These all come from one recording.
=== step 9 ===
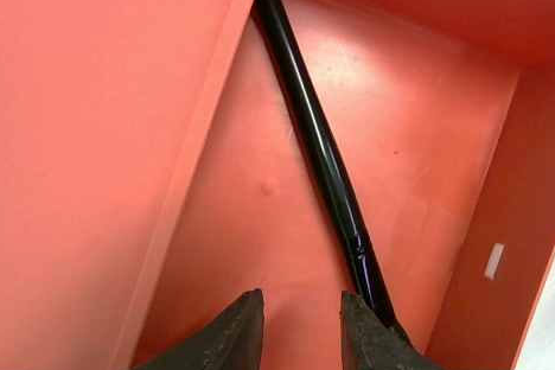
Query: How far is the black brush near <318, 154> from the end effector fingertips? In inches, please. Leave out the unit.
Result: 2.9
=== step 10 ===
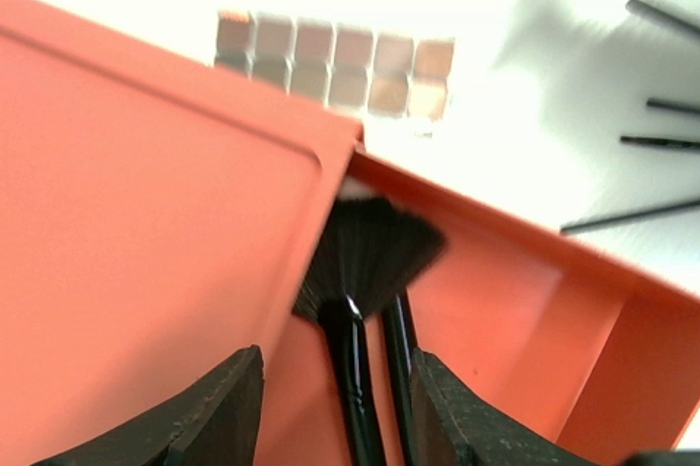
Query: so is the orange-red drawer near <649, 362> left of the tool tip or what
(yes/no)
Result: no
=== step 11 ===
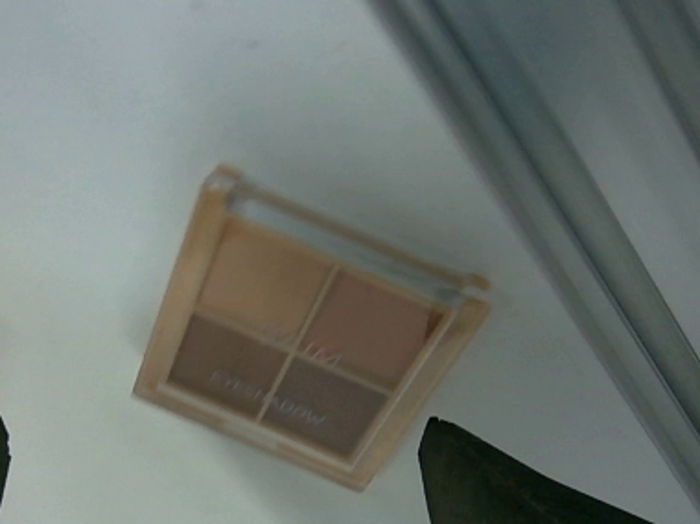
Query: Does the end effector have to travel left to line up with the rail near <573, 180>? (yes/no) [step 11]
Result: no
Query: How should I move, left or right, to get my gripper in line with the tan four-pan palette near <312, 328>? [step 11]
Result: right
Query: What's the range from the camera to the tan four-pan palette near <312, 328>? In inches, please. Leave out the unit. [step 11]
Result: 6.8
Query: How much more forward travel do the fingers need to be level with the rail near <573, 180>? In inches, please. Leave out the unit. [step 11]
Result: 1.6
